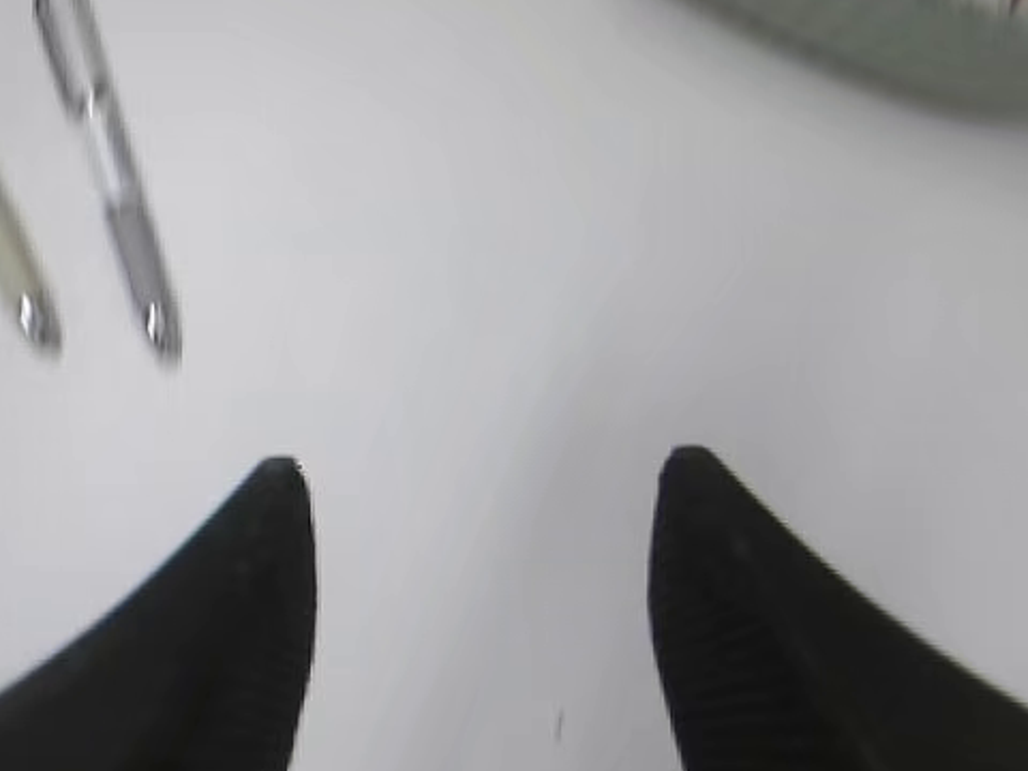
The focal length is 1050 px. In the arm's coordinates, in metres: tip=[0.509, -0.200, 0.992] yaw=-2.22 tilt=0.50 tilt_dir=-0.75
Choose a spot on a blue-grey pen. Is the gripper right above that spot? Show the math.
Blue-grey pen: at (65, 16)
Where the gripper would land: (440, 448)
Error right in the image ≈ -0.115 m
Error up in the image ≈ 0.134 m
Image right, in the arm's axes = (cos(yaw), sin(yaw)) = (cos(-2.22), sin(-2.22)) = (-0.605, -0.797)
Image up, in the arm's axes = (-sin(yaw), cos(yaw)) = (0.797, -0.605)
Move = error right × image right + error up × image up = -0.115 × (-0.605, -0.797) + 0.134 × (0.797, -0.605) = (0.176, 0.011) m
New position = tip + move = (0.509, -0.200) + (0.176, 0.011) = (0.685, -0.189) m
Length of the move = √(0.176² + 0.011²) = 0.176 m
Lined up (within 0.02 m)? 0.176 ≥ 0.02, so no
